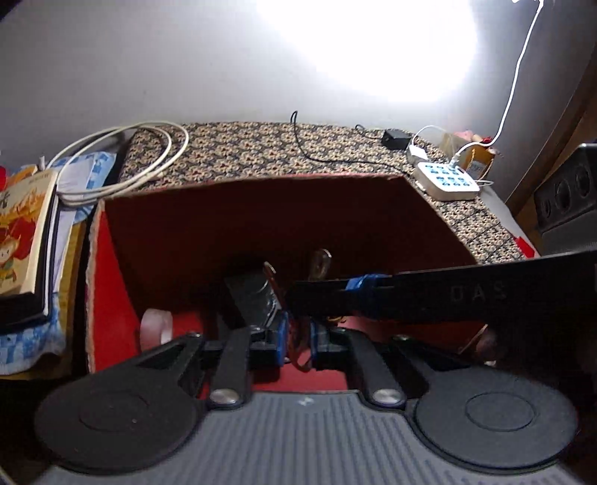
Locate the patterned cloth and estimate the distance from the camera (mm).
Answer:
[261, 149], 476 mm

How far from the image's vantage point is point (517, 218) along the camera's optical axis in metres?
1.362

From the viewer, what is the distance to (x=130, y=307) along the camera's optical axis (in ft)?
0.647

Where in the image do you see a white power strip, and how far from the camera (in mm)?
(446, 181), 515 mm

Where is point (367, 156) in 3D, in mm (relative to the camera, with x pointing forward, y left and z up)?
(555, -125, 193)

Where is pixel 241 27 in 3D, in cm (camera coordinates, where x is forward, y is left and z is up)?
(38.6, 12.4, 41.2)

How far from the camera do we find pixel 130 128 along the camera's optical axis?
1.442 ft

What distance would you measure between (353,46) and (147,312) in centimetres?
61.4

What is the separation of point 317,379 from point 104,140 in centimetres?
58.1

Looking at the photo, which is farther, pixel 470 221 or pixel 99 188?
pixel 470 221

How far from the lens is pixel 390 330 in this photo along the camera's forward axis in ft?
0.943

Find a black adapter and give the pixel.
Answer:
(396, 138)

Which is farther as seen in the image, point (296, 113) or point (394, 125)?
point (394, 125)

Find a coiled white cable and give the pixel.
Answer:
(123, 164)

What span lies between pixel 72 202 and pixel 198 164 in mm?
212

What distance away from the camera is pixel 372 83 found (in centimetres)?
56.7

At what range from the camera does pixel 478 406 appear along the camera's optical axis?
50 mm

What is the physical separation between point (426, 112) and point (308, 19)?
17.24 inches

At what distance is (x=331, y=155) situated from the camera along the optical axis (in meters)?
0.521

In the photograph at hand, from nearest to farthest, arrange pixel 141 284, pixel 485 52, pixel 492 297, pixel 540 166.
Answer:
pixel 492 297, pixel 141 284, pixel 485 52, pixel 540 166

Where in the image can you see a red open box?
(112, 269)

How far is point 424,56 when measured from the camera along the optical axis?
53.7 cm
